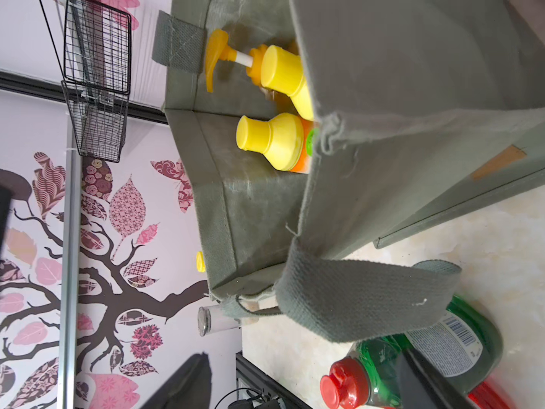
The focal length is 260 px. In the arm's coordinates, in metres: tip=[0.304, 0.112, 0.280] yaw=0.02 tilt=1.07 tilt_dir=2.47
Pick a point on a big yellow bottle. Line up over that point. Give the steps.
Big yellow bottle: pixel (281, 137)
Going straight down, the gripper lands at: (534, 301)
Offset right in the image ≈ -0.128 m
Offset up in the image ≈ 0.146 m
Image right, in the arm's axes = (cos(yaw), sin(yaw)) = (cos(0.02), sin(0.02)) = (1.000, 0.020)
Image up, in the arm's axes = (-sin(yaw), cos(yaw)) = (-0.020, 1.000)
Move = offset right × image right + offset up × image up = -0.128 × (1.000, 0.020) + 0.146 × (-0.020, 1.000) = (-0.131, 0.143) m
New position = tip + move = (0.304, 0.112) + (-0.131, 0.143) = (0.173, 0.255) m
Length of the move = √((-0.131)² + 0.143²) = 0.194 m
Lined up before moving (within 0.02 m)? 0.194 ≥ 0.02, so no
